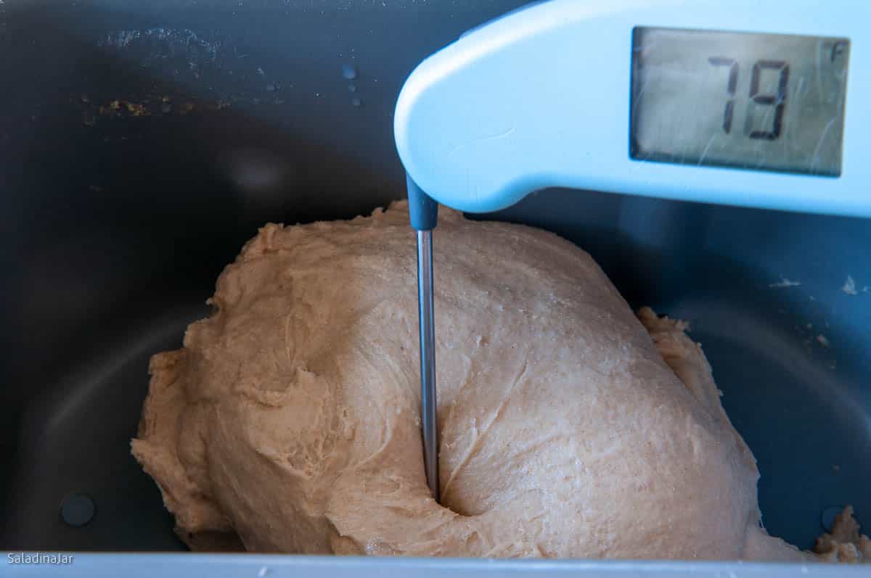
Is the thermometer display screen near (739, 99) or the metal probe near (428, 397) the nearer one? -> the thermometer display screen
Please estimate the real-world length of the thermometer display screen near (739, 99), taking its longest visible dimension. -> 1.4 inches
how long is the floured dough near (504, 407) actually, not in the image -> 5.8 inches
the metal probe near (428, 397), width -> 0.1 inches
